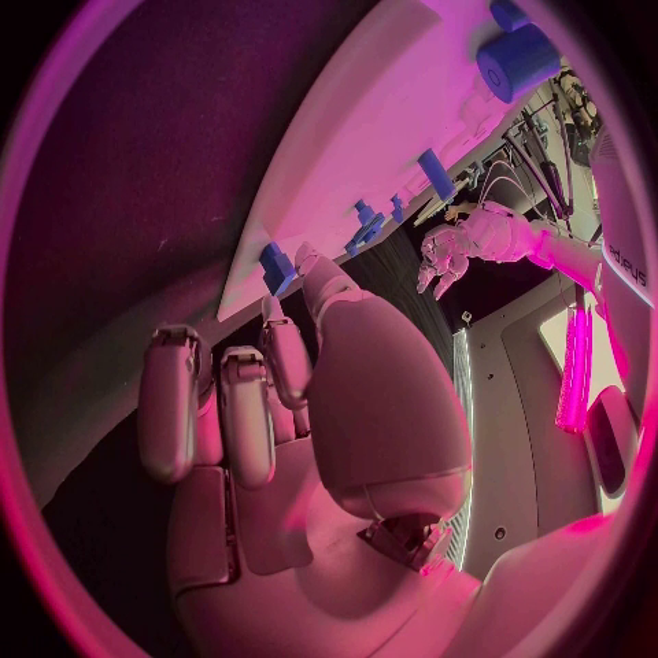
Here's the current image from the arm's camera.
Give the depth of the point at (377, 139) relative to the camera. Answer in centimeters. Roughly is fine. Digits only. 7
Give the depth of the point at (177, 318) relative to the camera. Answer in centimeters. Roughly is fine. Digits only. 11
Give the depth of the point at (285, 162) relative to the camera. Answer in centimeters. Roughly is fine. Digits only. 7
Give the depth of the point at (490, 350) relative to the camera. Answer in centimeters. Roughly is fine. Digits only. 181
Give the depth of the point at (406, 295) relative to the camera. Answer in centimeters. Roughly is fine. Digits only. 172
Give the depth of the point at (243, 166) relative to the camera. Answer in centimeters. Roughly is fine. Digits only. 6
